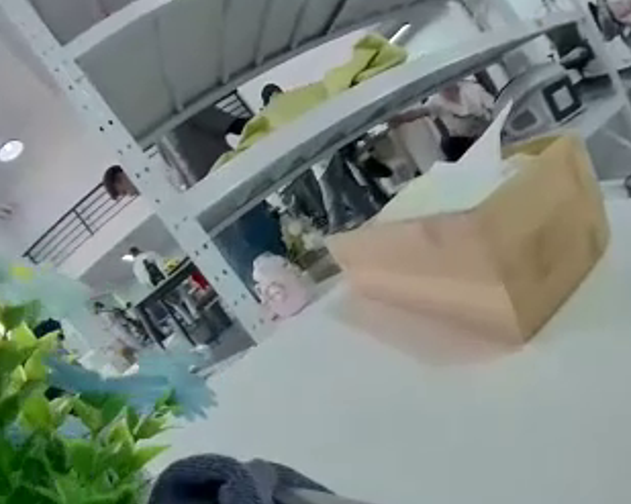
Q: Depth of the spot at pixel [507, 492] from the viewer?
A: The camera is 89 millimetres from the spot at pixel [507, 492].
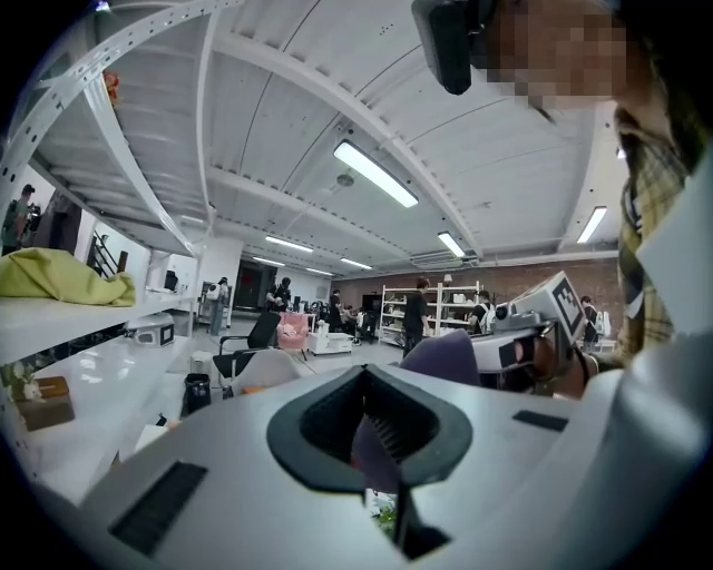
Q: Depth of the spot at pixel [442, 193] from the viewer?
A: The camera is 2039 millimetres from the spot at pixel [442, 193].
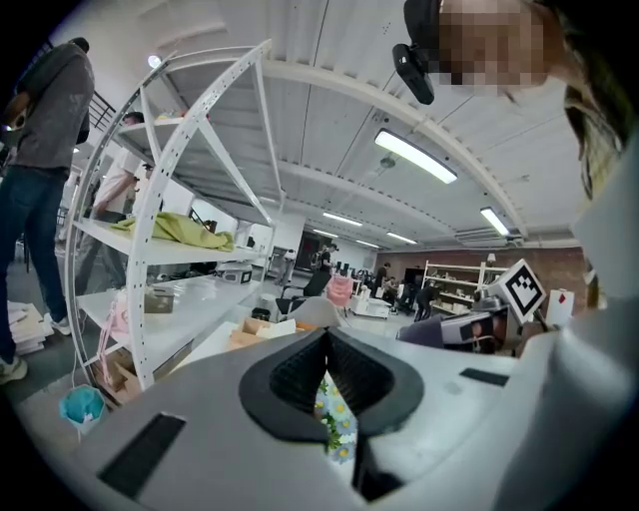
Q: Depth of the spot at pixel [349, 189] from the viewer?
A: The camera is 2998 millimetres from the spot at pixel [349, 189].
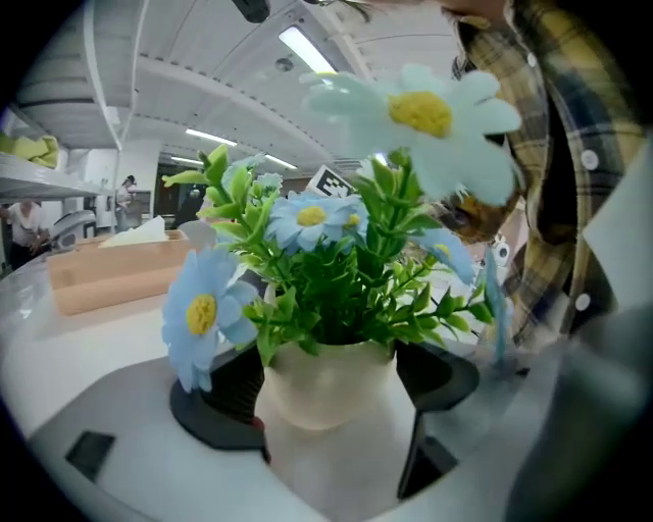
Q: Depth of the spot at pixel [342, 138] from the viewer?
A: The camera is 2992 millimetres from the spot at pixel [342, 138].
